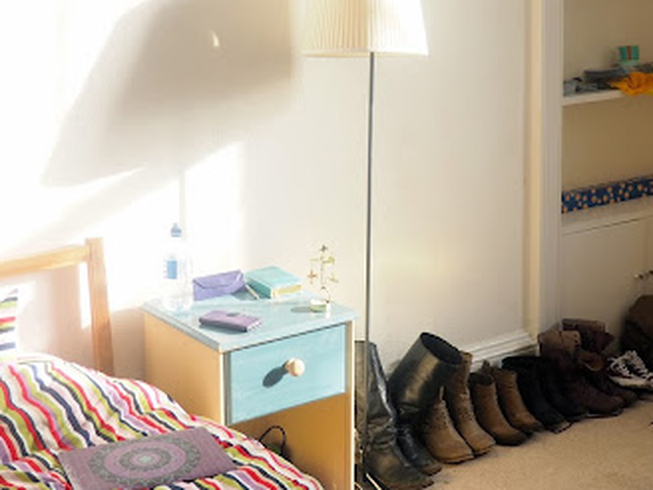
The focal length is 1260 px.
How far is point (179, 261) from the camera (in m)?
3.213
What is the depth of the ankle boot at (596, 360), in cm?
403.5
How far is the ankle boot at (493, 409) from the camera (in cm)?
376.4
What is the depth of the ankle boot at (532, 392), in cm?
389.8
